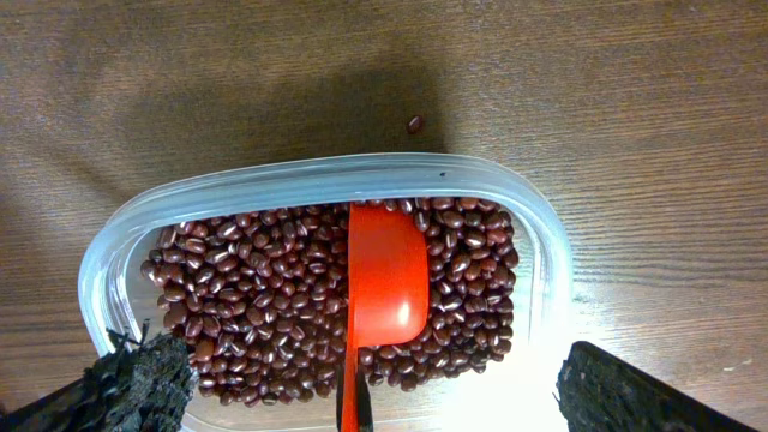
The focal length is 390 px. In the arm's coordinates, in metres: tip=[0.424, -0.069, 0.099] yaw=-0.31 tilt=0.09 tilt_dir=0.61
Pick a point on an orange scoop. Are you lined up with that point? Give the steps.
Orange scoop: pixel (388, 247)
Going straight down, the gripper lands at: (374, 271)
Offset right in the image ≈ 0.005 m
Offset up in the image ≈ 0.007 m
Image right, in the arm's axes = (cos(yaw), sin(yaw)) = (cos(-0.31), sin(-0.31)) = (0.952, -0.305)
Image up, in the arm's axes = (-sin(yaw), cos(yaw)) = (0.305, 0.952)
Move = offset right × image right + offset up × image up = 0.005 × (0.952, -0.305) + 0.007 × (0.305, 0.952) = (0.007, 0.005) m
Target = tip + move = (0.424, -0.069) + (0.007, 0.005) = (0.431, -0.064) m
Length of the move = √(0.007² + 0.005²) = 0.009 m
Lined up (within 0.02 m)? 0.009 < 0.02, so yes
